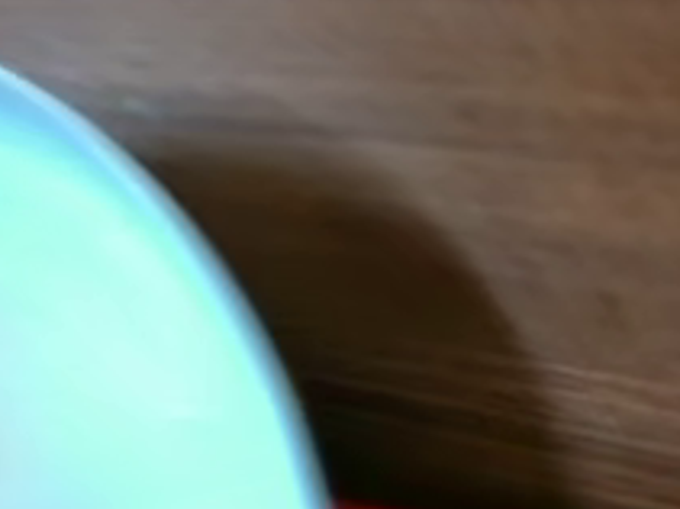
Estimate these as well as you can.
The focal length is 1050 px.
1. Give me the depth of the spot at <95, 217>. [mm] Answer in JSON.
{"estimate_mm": 166}
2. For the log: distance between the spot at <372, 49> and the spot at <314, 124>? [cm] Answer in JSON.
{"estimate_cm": 1.7}
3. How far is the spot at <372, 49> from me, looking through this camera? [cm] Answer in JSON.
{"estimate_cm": 18.3}
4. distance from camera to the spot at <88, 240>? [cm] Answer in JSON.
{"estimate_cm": 16.7}
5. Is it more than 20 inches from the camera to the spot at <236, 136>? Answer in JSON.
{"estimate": false}
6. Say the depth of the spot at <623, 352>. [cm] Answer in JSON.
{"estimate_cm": 16.4}
